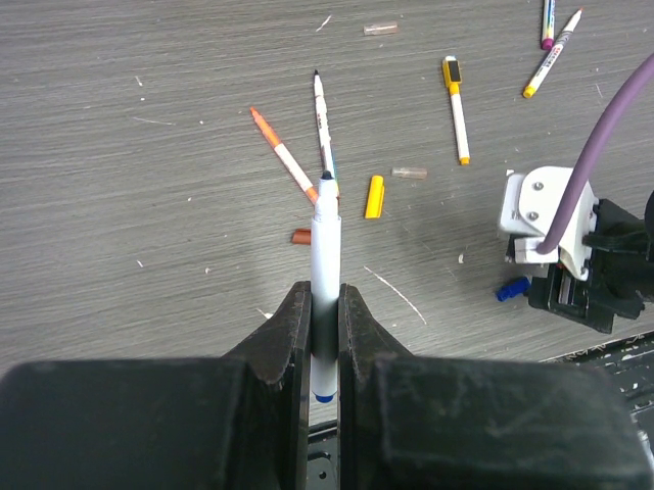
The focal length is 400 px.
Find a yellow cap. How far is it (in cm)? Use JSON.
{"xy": [374, 196], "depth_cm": 37.2}
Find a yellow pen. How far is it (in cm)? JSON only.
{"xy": [457, 110], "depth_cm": 40.0}
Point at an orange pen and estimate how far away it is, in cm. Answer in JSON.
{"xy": [283, 155], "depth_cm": 36.6}
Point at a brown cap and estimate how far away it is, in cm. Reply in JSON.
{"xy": [300, 237], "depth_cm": 35.6}
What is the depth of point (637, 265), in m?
0.26
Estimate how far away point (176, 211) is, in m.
0.35
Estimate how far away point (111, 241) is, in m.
0.34
